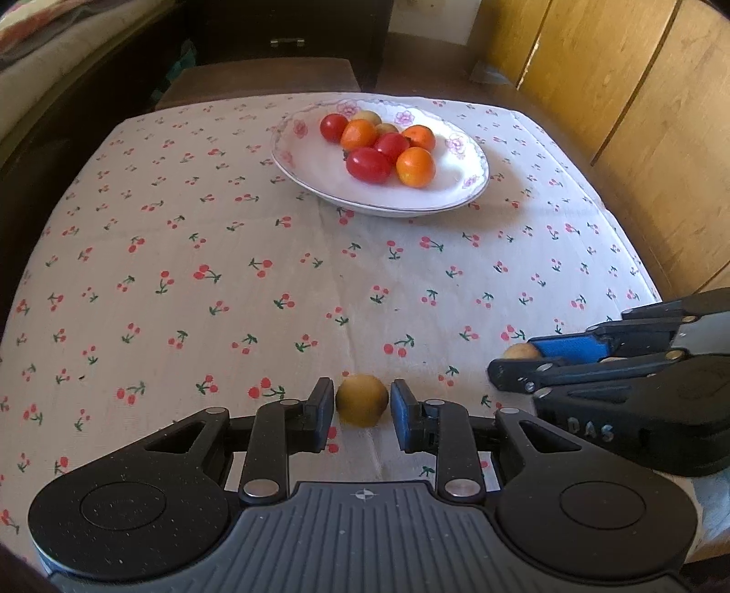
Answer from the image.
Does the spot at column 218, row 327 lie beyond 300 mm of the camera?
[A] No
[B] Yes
[A] No
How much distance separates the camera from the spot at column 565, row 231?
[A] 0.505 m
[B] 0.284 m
[B] 0.284 m
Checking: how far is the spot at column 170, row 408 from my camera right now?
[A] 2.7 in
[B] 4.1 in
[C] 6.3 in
[C] 6.3 in
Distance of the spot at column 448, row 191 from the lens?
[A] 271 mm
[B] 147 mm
[A] 271 mm
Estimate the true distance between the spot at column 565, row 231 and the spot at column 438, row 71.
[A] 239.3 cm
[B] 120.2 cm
[B] 120.2 cm
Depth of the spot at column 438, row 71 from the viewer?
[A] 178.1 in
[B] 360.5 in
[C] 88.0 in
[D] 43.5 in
[D] 43.5 in
